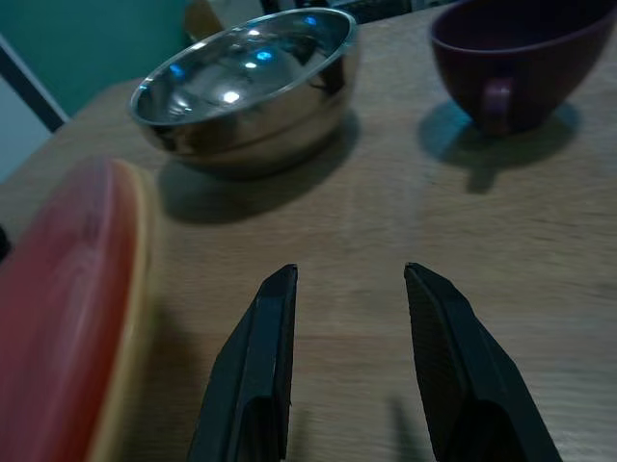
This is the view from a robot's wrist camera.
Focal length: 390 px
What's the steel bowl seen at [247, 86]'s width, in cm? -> 15.2cm.
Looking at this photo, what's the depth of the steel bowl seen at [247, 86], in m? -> 0.339m.
